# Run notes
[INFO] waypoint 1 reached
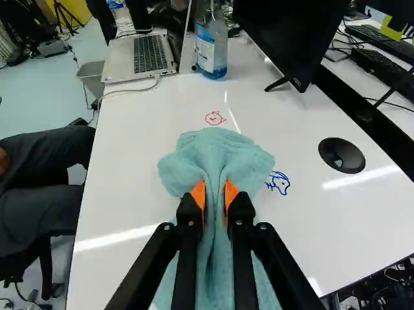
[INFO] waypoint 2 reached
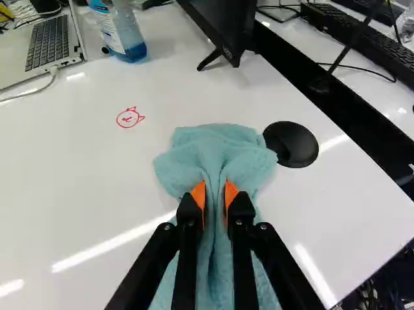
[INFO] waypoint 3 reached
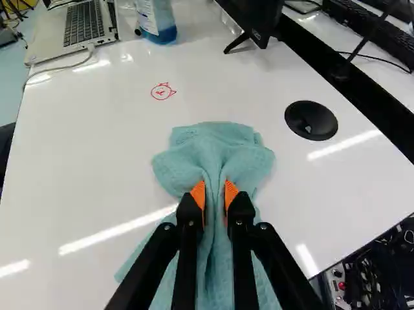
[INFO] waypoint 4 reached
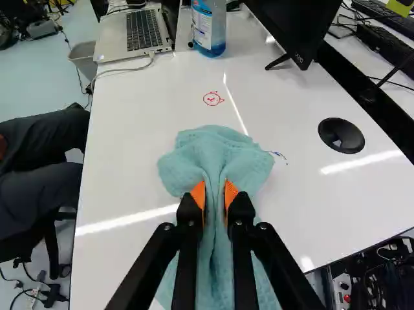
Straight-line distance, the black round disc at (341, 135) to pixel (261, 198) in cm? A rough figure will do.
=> The distance is about 22 cm.
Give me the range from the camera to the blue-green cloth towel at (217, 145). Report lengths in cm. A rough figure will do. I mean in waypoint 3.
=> Somewhere near 23 cm.
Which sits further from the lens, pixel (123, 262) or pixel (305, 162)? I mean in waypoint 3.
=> Farther: pixel (305, 162)
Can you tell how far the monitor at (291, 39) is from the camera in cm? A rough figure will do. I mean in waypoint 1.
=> Roughly 35 cm from the viewpoint.
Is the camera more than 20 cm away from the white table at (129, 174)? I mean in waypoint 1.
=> yes
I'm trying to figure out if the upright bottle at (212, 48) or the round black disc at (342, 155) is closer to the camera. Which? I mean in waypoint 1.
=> The round black disc, by the look of it.
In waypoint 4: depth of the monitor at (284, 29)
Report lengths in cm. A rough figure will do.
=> That's 36 cm.
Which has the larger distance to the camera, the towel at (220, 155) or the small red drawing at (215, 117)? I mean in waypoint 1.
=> It would be the small red drawing.
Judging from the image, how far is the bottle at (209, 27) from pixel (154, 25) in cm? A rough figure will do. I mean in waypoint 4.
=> About 26 cm.
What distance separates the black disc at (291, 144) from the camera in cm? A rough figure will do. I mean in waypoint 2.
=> Maybe 25 cm.
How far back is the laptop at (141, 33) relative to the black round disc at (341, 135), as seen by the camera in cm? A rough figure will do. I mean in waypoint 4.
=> Approximately 18 cm.
